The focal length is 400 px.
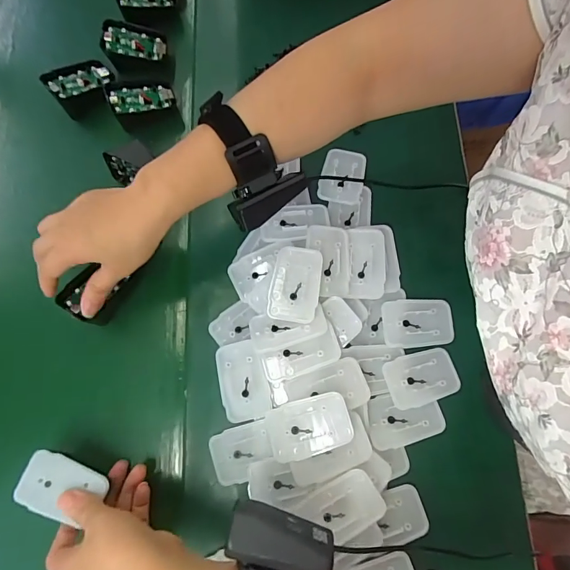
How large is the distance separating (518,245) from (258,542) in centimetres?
24.9

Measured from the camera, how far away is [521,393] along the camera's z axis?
23.7 centimetres

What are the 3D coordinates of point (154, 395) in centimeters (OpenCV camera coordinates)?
(-28.9, 24.6, 89.1)

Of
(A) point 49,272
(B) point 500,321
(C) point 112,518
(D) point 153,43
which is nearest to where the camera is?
(B) point 500,321

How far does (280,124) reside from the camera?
30.0 cm

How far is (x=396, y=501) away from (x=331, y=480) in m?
0.062

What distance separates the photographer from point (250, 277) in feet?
1.280

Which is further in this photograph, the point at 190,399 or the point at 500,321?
the point at 190,399

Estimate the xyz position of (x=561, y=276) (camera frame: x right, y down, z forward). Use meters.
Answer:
(0.158, -0.005, 0.221)

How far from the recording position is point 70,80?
0.443 m

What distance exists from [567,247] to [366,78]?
0.578 feet

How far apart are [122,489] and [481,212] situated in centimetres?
35.5

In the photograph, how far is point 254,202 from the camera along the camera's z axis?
1.117ft

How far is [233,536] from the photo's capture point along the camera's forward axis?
256mm

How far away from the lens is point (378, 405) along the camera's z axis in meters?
0.358

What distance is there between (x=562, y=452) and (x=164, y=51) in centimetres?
52.5

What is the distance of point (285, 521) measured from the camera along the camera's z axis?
267 mm

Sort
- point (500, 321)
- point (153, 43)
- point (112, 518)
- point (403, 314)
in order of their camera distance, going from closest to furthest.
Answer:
1. point (500, 321)
2. point (112, 518)
3. point (403, 314)
4. point (153, 43)

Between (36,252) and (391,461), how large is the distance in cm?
35.8

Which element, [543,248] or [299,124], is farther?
[299,124]

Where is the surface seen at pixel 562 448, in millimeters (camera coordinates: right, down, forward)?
(150, 88, 209)

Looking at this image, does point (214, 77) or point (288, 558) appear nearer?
point (288, 558)

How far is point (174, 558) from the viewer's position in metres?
0.266
